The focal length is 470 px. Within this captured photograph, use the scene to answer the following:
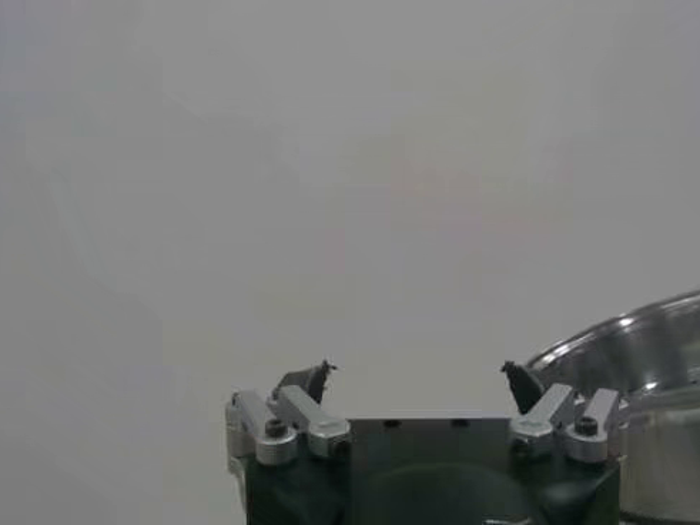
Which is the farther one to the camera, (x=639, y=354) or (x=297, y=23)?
(x=297, y=23)

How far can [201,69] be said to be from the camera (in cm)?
60.1

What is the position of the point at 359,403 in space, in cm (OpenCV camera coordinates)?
(1.4, 18.4, 61.7)

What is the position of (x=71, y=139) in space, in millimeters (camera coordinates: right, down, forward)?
(-325, -145, 580)

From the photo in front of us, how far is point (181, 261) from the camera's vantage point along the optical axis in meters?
0.598

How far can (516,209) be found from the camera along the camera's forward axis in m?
0.648

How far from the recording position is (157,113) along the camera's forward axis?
59.3 centimetres

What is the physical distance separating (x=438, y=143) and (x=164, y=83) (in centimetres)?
35.5

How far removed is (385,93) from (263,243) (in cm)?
25.9

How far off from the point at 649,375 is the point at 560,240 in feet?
0.891

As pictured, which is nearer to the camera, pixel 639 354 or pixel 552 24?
pixel 639 354

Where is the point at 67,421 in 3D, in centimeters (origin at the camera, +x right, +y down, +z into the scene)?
(-33.1, 18.7, 57.9)

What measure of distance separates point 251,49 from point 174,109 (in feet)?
0.405

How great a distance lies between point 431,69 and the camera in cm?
64.4

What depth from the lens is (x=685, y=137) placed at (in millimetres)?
692

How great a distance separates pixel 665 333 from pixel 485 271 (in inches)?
9.79

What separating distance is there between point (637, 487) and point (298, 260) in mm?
452

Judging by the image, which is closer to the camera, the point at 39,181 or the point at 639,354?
the point at 639,354

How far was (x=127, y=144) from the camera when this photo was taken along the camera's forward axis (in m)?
0.588

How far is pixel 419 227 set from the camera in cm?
63.2

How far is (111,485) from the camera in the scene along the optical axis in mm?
587
